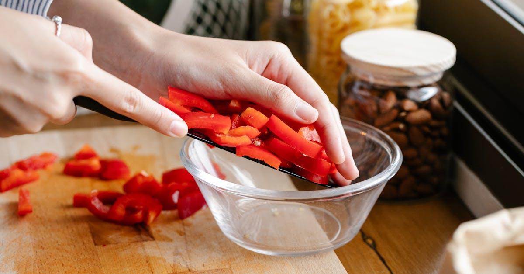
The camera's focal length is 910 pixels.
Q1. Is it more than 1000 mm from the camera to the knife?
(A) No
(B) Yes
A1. A

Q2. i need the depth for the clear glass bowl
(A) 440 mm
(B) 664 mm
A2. B

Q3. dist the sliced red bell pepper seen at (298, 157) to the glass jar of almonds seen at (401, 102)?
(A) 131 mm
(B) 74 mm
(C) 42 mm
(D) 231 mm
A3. A

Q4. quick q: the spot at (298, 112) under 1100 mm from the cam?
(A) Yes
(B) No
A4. A

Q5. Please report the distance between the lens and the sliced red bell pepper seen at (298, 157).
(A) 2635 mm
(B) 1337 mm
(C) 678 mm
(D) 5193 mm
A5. C

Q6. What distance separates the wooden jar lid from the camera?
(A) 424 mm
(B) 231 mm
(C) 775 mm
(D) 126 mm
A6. C

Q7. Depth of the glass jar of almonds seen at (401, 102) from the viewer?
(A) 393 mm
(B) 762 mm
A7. B

